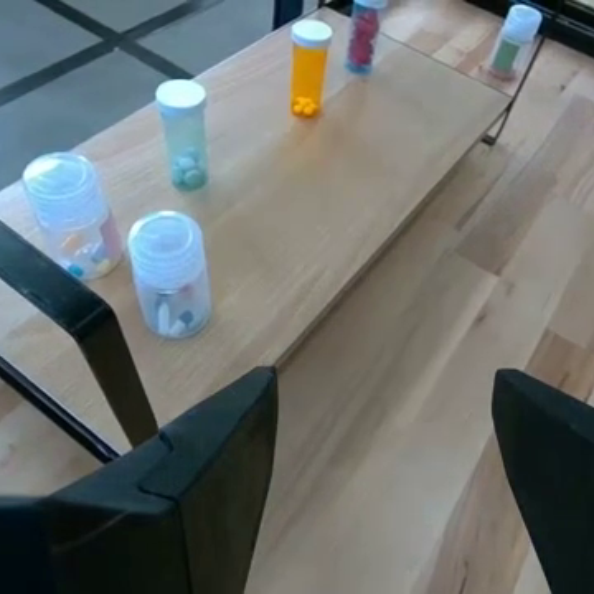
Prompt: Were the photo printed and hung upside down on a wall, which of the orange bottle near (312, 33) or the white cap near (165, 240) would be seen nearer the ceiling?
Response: The white cap.

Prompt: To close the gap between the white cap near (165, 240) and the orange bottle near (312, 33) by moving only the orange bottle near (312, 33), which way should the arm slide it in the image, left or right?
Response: Left.

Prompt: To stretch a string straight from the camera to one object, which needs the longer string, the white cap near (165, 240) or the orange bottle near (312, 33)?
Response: The orange bottle.

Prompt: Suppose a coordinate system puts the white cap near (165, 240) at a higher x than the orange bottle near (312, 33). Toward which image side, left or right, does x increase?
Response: Left.

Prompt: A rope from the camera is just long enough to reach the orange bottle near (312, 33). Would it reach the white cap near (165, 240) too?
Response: Yes.

